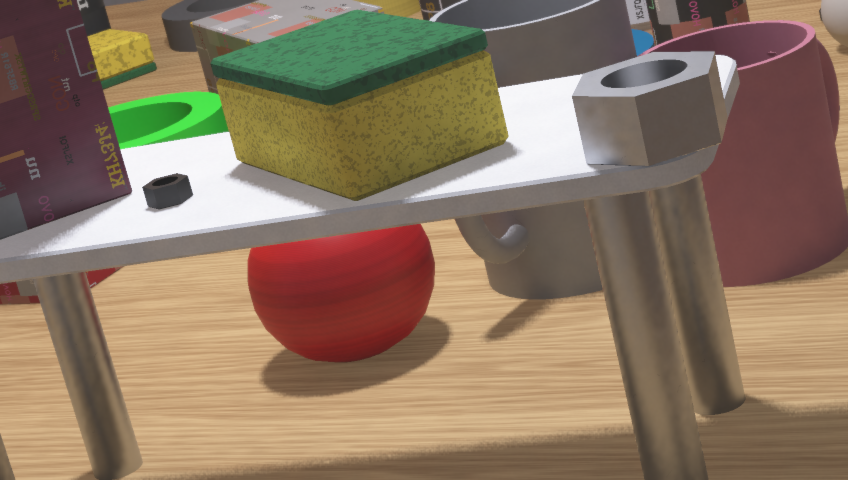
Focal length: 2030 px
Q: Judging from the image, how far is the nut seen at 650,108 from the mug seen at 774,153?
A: 22.4 centimetres
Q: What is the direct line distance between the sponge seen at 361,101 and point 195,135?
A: 46.1 centimetres
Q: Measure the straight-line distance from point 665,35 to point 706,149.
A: 39.4 centimetres
